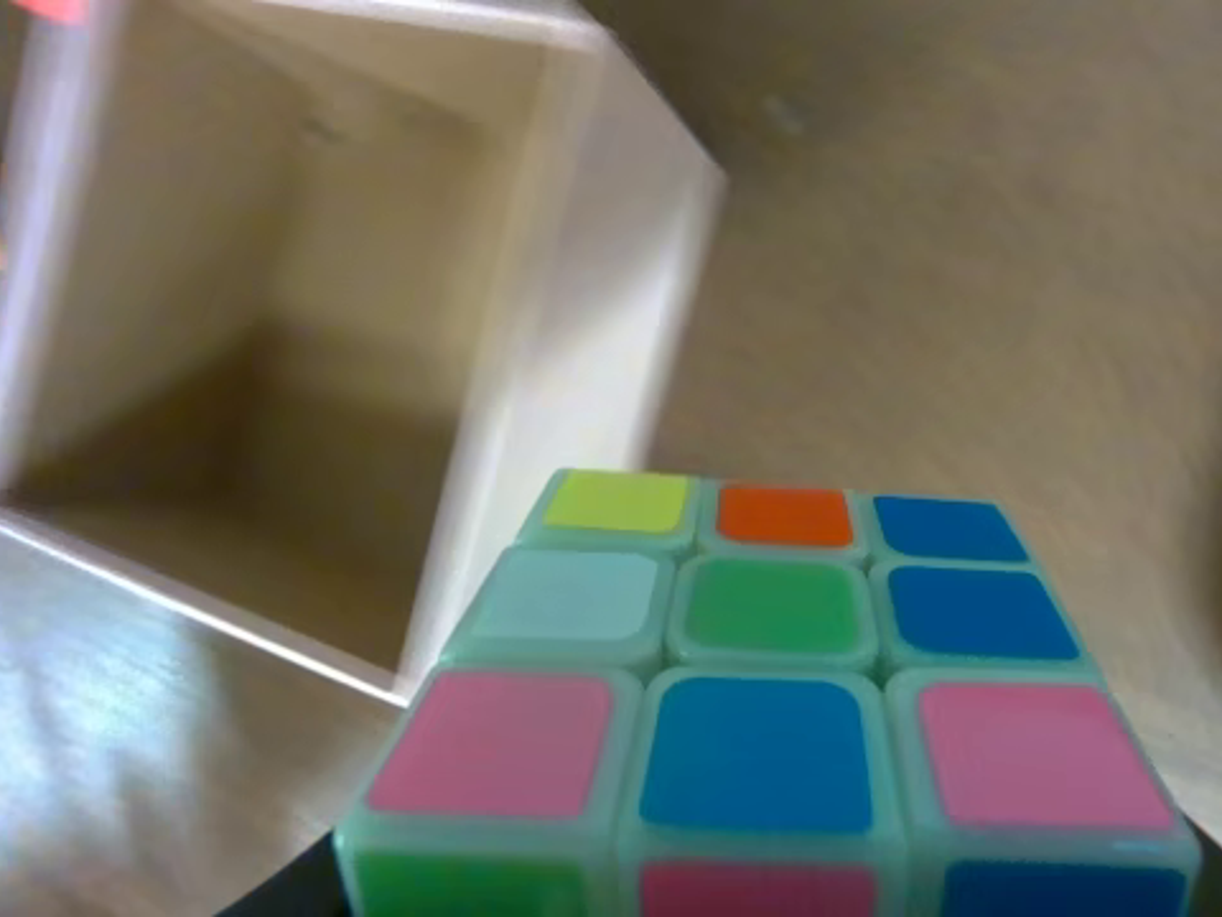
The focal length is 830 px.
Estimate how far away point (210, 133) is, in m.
0.310
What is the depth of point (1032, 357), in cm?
27.6
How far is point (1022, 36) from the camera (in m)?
0.281
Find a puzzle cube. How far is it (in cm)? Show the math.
Pixel: (472, 836)
Edges: (365, 792), (617, 792)
Apparent size = 617 - 365 = 252 px
Real size ≈ 1.8 cm
Depth = focal length · real size / apparent size = 830 · 1.8 / 252 = 5.9 cm
